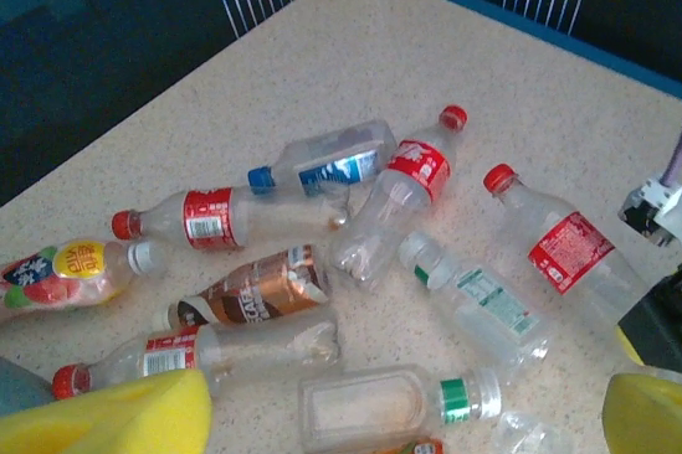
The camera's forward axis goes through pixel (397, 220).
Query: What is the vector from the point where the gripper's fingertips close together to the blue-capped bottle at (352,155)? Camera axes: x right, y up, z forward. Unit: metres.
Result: (-0.049, 0.102, 0.419)
